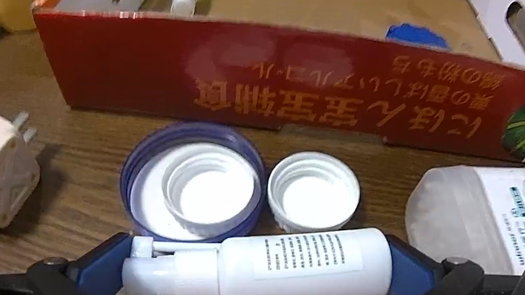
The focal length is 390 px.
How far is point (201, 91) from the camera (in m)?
0.198
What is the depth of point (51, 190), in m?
0.185
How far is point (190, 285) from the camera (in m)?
0.127
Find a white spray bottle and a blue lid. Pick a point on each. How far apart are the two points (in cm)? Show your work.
White spray bottle: pixel (259, 267), depth ≈ 12.6 cm
Blue lid: pixel (137, 166), depth ≈ 18.1 cm
Difference across the image ≈ 6.5 cm
Depth difference = 18.1 − 12.6 = 5.5 cm
Straight-line distance = √(difference across the image² + depth difference²) = √(6.5² + 5.5²) = 8.5 cm
